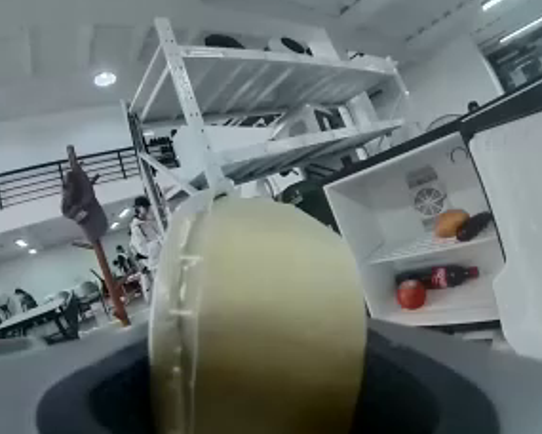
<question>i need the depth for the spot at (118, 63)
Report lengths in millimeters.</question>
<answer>Maybe 3310mm.</answer>
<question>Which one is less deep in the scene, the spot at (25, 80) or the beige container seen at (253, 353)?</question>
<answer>I'd say the beige container seen at (253, 353).</answer>
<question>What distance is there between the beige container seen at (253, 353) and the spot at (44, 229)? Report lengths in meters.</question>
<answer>Roughly 6.50m in a straight line.</answer>
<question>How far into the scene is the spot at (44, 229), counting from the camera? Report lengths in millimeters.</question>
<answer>I'd say 4815mm.</answer>
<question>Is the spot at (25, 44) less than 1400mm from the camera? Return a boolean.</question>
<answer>False</answer>
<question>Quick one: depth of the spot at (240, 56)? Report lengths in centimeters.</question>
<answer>It's 104cm away.</answer>
